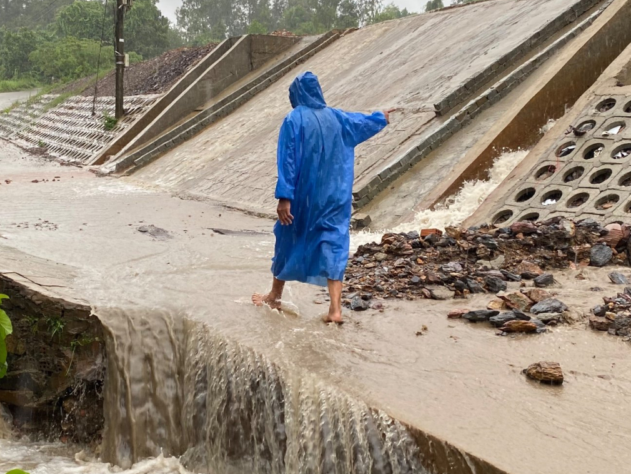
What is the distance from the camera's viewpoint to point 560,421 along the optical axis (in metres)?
3.78

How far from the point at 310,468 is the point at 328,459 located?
15 cm

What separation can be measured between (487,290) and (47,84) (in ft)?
118

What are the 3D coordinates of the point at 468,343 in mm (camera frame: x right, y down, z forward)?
(895, 625, 5049)

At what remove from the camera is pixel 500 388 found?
423 centimetres

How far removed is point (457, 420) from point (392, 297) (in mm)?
2515

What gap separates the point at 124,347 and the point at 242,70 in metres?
15.9

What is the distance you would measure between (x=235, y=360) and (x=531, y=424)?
1.82 m

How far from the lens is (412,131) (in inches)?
445

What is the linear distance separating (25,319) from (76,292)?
414 millimetres

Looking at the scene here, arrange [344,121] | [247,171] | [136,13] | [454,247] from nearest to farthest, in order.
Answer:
[344,121] → [454,247] → [247,171] → [136,13]

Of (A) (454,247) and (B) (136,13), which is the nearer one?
(A) (454,247)

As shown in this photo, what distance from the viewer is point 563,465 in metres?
3.28

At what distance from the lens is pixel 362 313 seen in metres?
5.78

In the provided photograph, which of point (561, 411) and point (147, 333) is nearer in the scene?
point (561, 411)

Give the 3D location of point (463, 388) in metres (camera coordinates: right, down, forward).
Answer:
(0.72, 0.74, 4.21)

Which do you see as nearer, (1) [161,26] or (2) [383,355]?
(2) [383,355]

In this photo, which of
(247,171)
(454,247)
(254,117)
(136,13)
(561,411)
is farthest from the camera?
(136,13)

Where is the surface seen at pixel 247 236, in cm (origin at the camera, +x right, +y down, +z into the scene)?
(-77, -1, 940)

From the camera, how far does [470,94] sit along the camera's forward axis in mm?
11718

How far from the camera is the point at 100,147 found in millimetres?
19342

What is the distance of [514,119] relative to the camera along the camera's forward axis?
963 centimetres

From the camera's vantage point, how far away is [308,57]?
19.6 meters
